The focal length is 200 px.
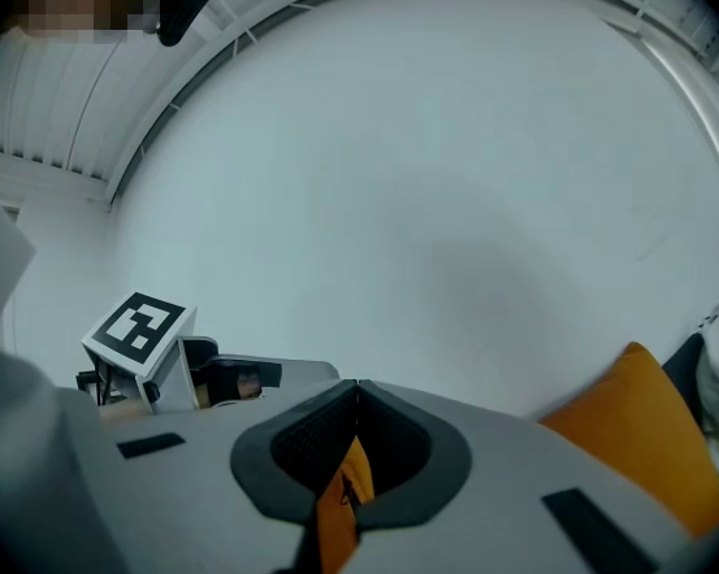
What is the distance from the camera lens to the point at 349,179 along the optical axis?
1.308 ft

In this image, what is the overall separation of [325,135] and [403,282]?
0.419m

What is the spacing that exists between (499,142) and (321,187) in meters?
0.404

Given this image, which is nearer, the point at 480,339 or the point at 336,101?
the point at 480,339

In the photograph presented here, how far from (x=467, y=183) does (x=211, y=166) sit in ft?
2.805

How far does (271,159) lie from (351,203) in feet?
1.028

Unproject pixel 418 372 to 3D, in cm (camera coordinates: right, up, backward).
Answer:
(10.8, -15.8, -34.1)

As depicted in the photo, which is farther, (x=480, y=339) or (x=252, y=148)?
(x=252, y=148)

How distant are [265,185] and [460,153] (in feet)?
1.591

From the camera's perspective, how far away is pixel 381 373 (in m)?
0.361

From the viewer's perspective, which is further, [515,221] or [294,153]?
[294,153]

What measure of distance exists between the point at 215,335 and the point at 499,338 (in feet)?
2.350

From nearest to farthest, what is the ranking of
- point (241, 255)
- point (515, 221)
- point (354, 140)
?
point (515, 221) < point (354, 140) < point (241, 255)

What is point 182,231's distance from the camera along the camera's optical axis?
60.2 centimetres

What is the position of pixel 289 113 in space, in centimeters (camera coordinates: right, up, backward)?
(-21.7, 53.8, -47.1)

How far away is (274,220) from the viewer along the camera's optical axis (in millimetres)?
454

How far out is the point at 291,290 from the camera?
0.429 m

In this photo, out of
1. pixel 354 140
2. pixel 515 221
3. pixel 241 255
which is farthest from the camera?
pixel 241 255

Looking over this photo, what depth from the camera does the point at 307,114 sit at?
1.471 feet

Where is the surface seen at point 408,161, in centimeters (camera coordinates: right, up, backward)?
(10.3, 25.9, -36.0)

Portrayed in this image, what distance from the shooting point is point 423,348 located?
13.42 inches

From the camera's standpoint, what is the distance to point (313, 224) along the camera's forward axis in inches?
16.51

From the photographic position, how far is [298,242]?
0.430m
